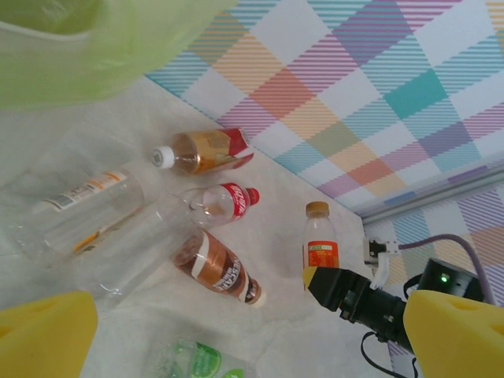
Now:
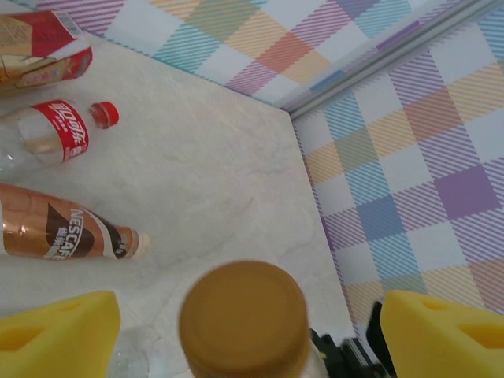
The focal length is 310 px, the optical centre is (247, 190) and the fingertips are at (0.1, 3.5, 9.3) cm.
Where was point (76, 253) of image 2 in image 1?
[230, 288]
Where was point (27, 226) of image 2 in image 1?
[216, 261]
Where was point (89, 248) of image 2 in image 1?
[236, 288]
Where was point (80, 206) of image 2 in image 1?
[237, 256]
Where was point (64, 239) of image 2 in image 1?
[229, 275]
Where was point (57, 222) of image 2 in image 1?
[228, 263]
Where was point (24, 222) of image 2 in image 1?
[215, 258]
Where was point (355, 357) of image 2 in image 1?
out of view
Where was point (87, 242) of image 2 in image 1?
[238, 283]
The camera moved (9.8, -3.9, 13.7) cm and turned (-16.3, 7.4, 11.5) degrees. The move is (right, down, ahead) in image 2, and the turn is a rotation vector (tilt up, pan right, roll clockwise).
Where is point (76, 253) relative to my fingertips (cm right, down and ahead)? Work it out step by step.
Match in image 1: (230, 288)
Lens distortion: small
With the camera's turn undone = (230, 288) rotated by (16.3, -7.4, -11.5) degrees = (202, 203)
Disparity in x = 202 - 76 = 126 px
Pixels from centre = 202 - 247 = -45 px
Depth = (focal length × move right - pixels from centre × move ahead) / disparity = (310 × 9.8 - (-45) × 13.7) / 126 = (3038 - (-616.5)) / 126 = 3654.5 / 126 = 29.0 cm
Right of the camera = (x - centre x) × depth / focal length = (76 - 247) × 29.0 / 310 = -16.0 cm
Down from the camera = (y - centre y) × depth / focal length = (253 - 190) × 29.0 / 310 = 5.9 cm
Offset = (right, down, depth) - fingertips = (-16.0, 5.9, 29.0) - (0.1, 3.5, 9.3) = (-16.1, 2.4, 19.7) cm
Between the fingers? no
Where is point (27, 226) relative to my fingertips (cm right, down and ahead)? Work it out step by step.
Match in image 1: (216, 261)
Lens distortion: small
With the camera's turn undone = (216, 261) rotated by (16.3, -7.4, -11.5) degrees = (182, 181)
Disparity in x = 182 - 27 = 155 px
Pixels from centre = 182 - 247 = -65 px
Depth = (focal length × move right - pixels from centre × move ahead) / disparity = (310 × 9.8 - (-65) × 13.7) / 155 = (3038 - (-890.5)) / 155 = 3928.5 / 155 = 25.3 cm
Right of the camera ≈ -18.2 cm
Down from the camera ≈ 3.0 cm
Offset = (right, down, depth) - fingertips = (-18.2, 3.0, 25.3) - (0.1, 3.5, 9.3) = (-18.3, -0.5, 16.0) cm
Between the fingers? no
